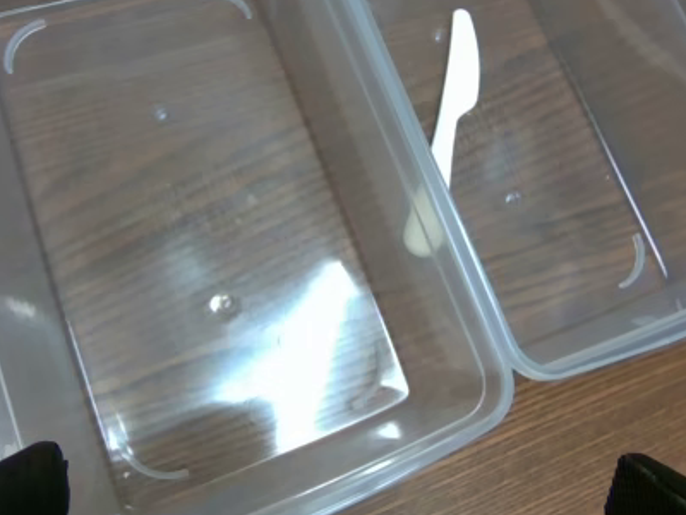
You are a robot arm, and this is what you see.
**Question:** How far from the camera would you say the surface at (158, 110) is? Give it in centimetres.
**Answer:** 32.7 centimetres.

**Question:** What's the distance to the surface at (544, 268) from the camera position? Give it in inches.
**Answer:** 13.4 inches.

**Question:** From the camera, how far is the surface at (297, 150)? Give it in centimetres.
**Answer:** 33.5 centimetres.

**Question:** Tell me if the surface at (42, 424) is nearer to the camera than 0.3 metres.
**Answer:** Yes.

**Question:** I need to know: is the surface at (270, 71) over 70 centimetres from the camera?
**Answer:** No.

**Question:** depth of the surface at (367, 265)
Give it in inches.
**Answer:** 12.6 inches.

